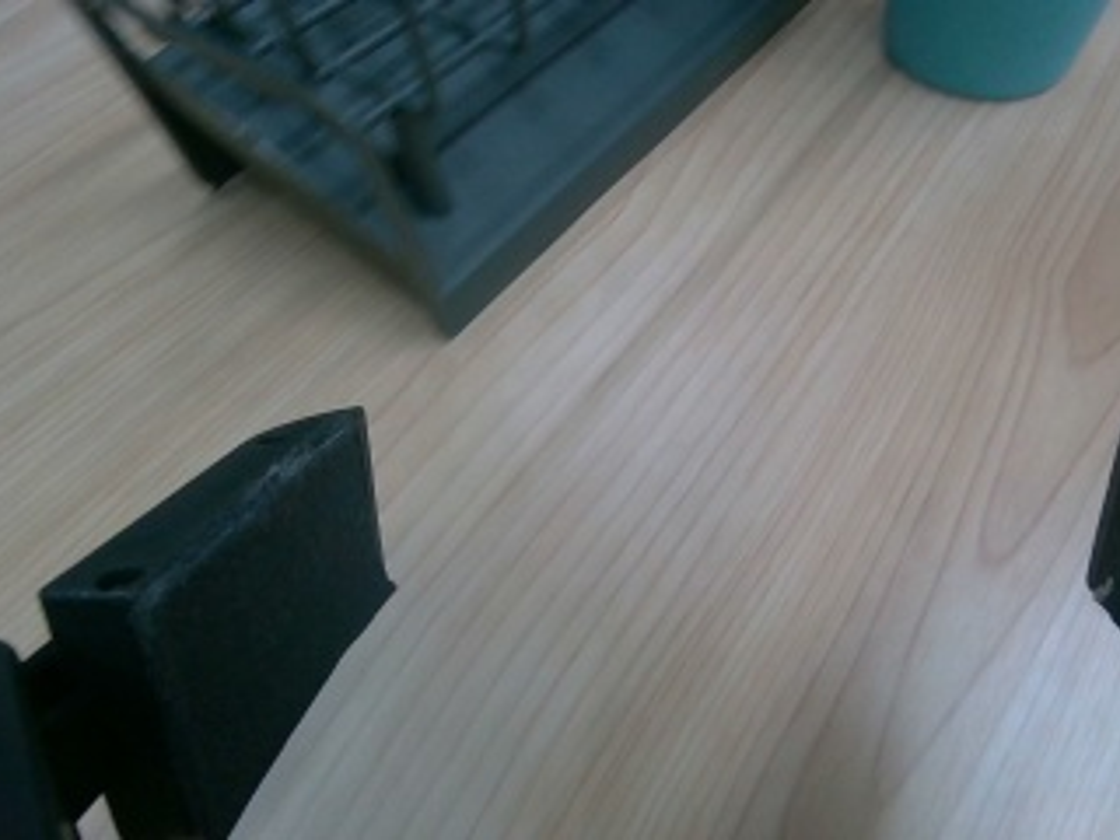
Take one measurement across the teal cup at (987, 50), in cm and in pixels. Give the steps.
True size ≈ 5.4 cm
Edge pixels: (887, 50), (1079, 50)
Apparent size = 1079 - 887 = 192 px
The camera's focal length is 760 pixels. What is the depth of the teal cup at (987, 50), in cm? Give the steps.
Depth = focal length × true size / apparent size = 760 × 5.4 / 192 = 21.4 cm
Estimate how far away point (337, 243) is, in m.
0.20
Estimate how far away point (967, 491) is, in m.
0.16
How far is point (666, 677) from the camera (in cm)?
14.0
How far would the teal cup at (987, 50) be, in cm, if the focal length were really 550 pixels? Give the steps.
Depth = focal length × true size / apparent size = 550 × 5.4 / 192 = 15.5 cm
